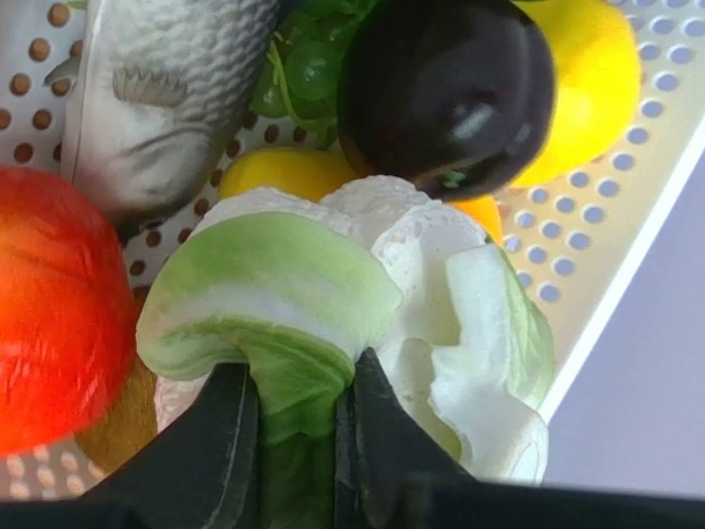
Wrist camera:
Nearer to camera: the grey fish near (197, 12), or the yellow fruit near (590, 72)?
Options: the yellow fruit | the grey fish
the grey fish
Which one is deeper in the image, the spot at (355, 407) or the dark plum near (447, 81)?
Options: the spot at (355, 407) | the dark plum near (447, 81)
the dark plum near (447, 81)
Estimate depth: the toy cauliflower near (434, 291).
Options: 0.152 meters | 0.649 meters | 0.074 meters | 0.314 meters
0.152 meters
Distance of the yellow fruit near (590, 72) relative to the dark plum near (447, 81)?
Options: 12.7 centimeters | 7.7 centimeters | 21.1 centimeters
7.7 centimeters
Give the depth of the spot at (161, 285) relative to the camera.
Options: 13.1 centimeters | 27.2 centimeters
13.1 centimeters
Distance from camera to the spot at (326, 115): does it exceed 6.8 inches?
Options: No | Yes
Yes
